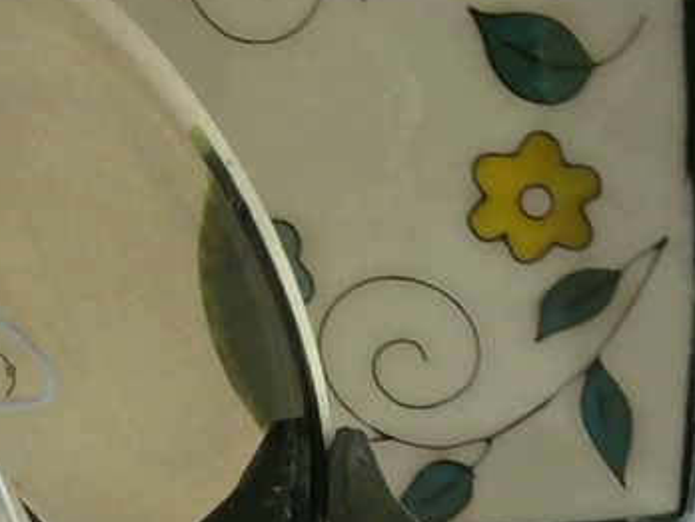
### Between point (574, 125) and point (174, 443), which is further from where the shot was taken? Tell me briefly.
Ranking point (174, 443) and point (574, 125) by depth, the farther comes out as point (574, 125).

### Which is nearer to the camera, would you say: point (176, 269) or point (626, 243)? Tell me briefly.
Point (176, 269) and point (626, 243) differ in depth, and the closer of them is point (176, 269).

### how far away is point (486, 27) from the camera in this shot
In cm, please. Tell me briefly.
Seen from the camera, point (486, 27) lies at a depth of 21.5 cm.

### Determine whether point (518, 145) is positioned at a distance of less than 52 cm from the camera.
yes

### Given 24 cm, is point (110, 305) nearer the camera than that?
yes

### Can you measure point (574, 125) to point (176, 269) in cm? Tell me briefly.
Measured in 3D, the distance from point (574, 125) to point (176, 269) is 11.2 cm.

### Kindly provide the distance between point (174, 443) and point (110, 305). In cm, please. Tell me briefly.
Between point (174, 443) and point (110, 305), the distance is 3.2 cm.

